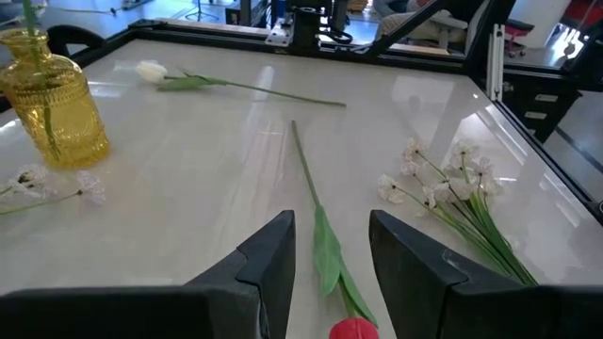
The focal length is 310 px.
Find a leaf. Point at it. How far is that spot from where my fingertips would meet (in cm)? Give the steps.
Where the fingertips would meet: at (332, 225), depth ~ 11.0 cm
Leaf: at (327, 248), depth ~ 25.1 cm
Ahead = object depth - fingertip depth = 25.1 - 11.0 = 14.1 cm
Right of the fingertips ~ 0.9 cm
Down from the fingertips ~ 4.3 cm
Total distance = sqrt(ahead**2 + right**2 + down**2) = sqrt(14.1**2 + 0.9**2 + 4.3**2) = 14.8 cm
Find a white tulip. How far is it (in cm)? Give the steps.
Location: (152, 71)
Opposite edges: (138, 63), (163, 78)
Size in pixels = sqrt((163 - 138)**2 + (78 - 63)**2) = 29 px
Physical size ~ 4.2 cm
Depth = focal length * physical size / size in pixels = 310 * 4.2 / 29 = 44.9 cm
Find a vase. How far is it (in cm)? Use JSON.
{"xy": [42, 79], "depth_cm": 26.9}
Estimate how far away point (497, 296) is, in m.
0.04
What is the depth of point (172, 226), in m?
0.28
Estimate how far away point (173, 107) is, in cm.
43.8
